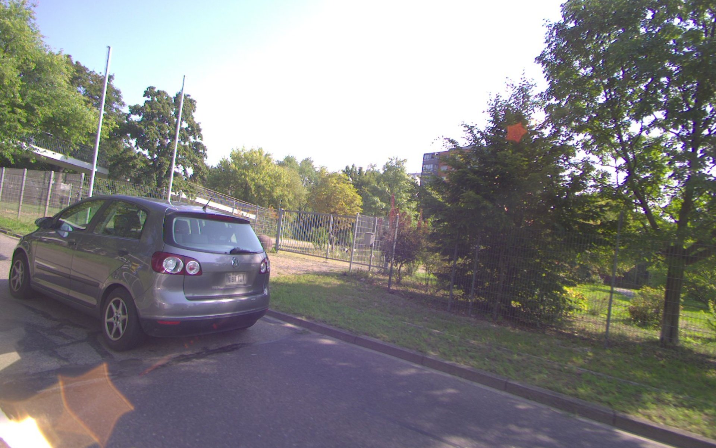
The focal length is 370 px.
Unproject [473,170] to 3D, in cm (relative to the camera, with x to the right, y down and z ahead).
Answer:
(272, -147, 882)

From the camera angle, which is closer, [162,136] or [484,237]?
[484,237]

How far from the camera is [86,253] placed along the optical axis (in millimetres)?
4103

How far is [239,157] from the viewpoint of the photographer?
50355mm

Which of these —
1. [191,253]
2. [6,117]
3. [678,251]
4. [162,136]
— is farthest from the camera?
[162,136]

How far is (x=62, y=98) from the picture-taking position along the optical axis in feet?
71.1

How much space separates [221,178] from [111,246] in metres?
51.5

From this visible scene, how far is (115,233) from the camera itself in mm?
3990

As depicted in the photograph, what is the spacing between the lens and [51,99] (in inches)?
872

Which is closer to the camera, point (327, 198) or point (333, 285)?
point (333, 285)

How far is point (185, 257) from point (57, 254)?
2.45m

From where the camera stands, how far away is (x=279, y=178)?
52.3 metres

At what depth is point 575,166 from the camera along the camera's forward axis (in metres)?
9.07

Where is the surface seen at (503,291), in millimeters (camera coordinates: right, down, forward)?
(3306, 1266, 8421)

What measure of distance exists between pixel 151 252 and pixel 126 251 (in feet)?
1.27

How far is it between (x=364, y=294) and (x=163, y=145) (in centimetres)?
3217

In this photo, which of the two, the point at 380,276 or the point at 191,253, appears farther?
the point at 380,276

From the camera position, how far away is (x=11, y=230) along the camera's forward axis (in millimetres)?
12173

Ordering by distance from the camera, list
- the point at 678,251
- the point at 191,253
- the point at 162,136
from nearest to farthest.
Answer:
the point at 191,253 < the point at 678,251 < the point at 162,136

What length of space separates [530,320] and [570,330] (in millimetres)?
1451

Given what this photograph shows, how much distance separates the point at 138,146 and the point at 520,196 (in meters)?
38.6

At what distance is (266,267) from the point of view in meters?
3.98

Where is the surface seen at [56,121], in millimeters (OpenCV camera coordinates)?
(-18709, -6674, 22715)
